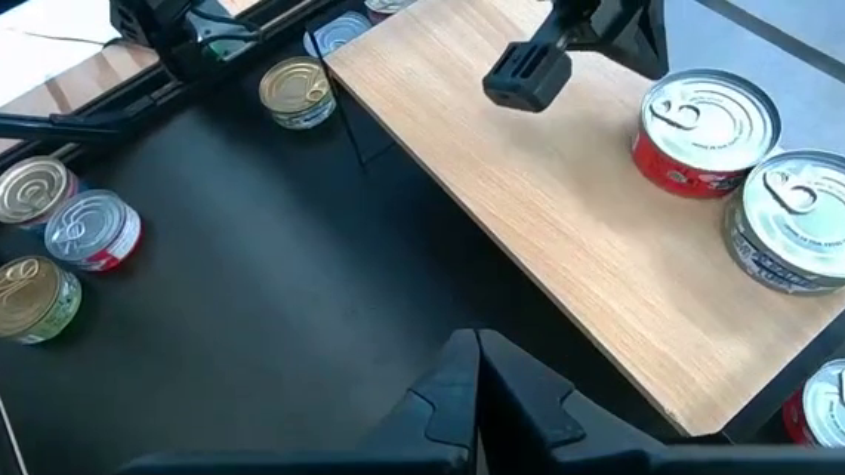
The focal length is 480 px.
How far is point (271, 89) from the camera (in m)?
0.581
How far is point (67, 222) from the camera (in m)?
0.519
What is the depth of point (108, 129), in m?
0.592
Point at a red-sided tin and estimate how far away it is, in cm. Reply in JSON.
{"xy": [842, 412], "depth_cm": 35.6}
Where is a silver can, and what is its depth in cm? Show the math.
Pixel: (92, 231)
Endpoints: (62, 206), (124, 259)
Apparent size = √((124 − 62)² + (259 − 206)²) = 82 px
Real size ≈ 9.3 cm
Distance from the camera = focal length × real size / apparent size = 480 × 9.3 / 82 = 54.4 cm
